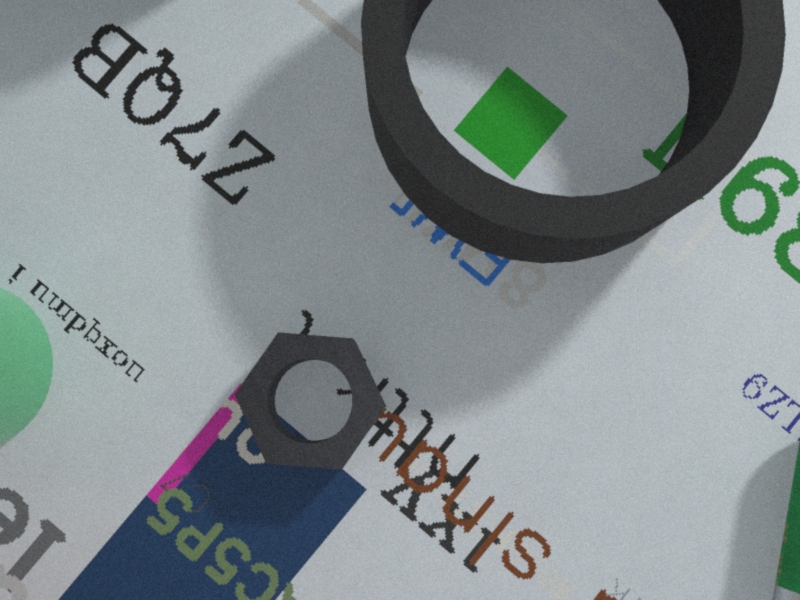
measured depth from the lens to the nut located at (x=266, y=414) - 277 mm
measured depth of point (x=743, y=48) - 253 mm
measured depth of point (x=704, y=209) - 298 mm
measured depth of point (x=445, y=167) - 250 mm
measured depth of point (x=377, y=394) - 277 mm
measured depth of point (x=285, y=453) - 276 mm
